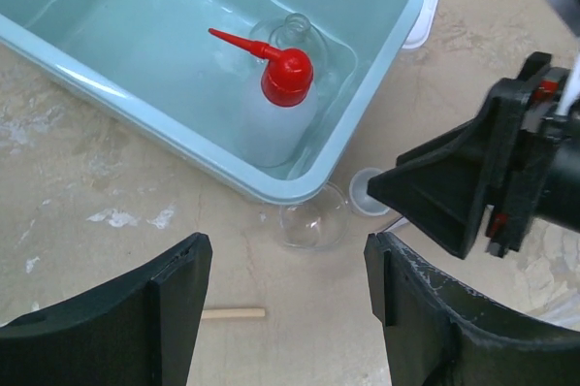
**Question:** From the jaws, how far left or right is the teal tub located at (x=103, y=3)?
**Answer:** From here, 0.200 meters left.

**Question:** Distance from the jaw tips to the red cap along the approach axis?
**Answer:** Roughly 0.148 meters ahead of the tips.

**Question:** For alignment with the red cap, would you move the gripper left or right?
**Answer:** That's left.

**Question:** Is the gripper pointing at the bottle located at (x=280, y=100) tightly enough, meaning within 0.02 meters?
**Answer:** no

